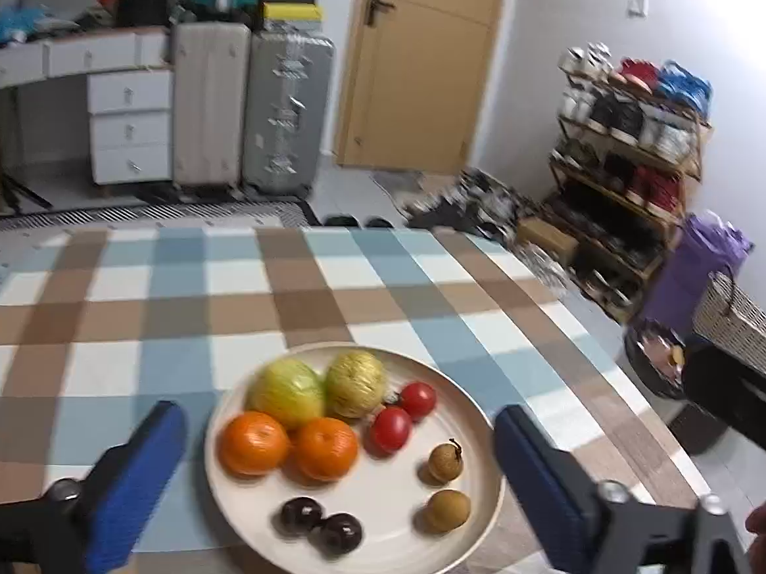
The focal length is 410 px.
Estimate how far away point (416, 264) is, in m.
0.54
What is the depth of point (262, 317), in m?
0.40
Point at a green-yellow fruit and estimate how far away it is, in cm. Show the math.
Position in the image: (287, 394)
Edges: (254, 374), (325, 409)
Size in pixels = sqrt((325 - 254)**2 + (409 - 374)**2) = 79 px
Actual size ~ 5.6 cm
Distance = focal length * actual size / size in pixels = 410 * 5.6 / 79 = 29.1 cm
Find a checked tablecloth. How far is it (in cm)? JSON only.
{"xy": [284, 288], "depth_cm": 45.1}
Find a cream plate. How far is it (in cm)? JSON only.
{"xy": [389, 571], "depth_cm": 20.7}
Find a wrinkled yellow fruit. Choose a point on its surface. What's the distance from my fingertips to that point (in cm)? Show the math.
Where the fingertips would meet: at (337, 396), depth ~ 13.1 cm
Wrinkled yellow fruit: at (356, 384), depth ~ 28.8 cm
Ahead = object depth - fingertip depth = 28.8 - 13.1 = 15.7 cm
Right of the fingertips ~ 1.3 cm
Down from the fingertips ~ 3.2 cm
Distance = sqrt(ahead**2 + right**2 + down**2) = sqrt(15.7**2 + 1.3**2 + 3.2**2) = 16.1 cm
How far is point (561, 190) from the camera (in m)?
1.77
